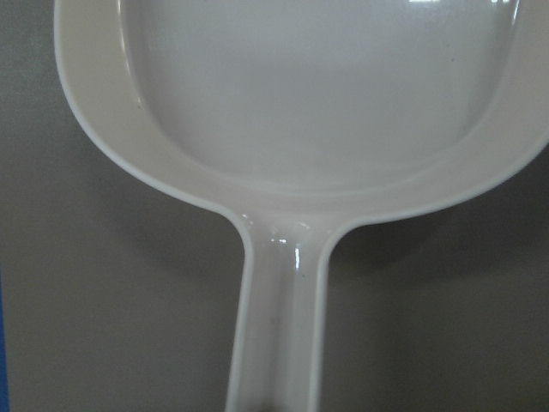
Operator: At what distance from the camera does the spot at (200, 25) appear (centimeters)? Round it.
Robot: Around 21 centimeters
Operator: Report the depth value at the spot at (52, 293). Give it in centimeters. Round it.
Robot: Around 22 centimeters
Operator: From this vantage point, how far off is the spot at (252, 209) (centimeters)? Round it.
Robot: Around 20 centimeters
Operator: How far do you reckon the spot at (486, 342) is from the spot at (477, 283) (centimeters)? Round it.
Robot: Around 3 centimeters
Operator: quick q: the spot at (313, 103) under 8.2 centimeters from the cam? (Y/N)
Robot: N
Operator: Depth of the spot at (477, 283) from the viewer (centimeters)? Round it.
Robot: Around 20 centimeters
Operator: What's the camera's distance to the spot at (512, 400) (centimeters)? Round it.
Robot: Around 20 centimeters
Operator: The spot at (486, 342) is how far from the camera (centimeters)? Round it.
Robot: Around 20 centimeters
